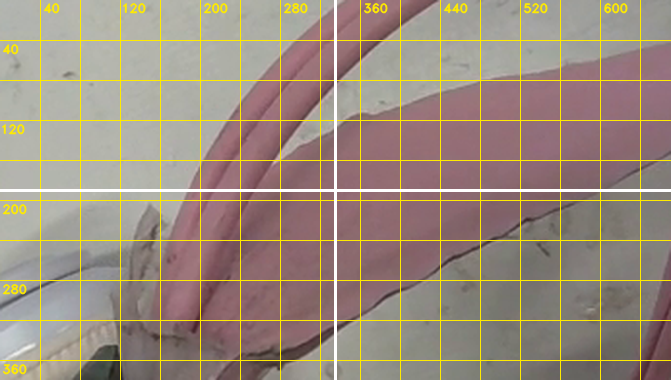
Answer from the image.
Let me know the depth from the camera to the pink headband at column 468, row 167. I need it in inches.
5.1
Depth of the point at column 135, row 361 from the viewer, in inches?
4.4
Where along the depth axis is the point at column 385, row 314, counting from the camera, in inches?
12.8
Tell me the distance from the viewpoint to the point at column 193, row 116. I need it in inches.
13.6
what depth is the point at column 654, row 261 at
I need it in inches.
12.1
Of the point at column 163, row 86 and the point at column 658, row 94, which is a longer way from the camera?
point at column 163, row 86
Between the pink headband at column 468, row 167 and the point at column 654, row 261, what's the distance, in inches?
7.9
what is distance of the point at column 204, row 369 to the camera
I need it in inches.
4.3
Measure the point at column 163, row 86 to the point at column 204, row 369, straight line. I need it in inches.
10.0
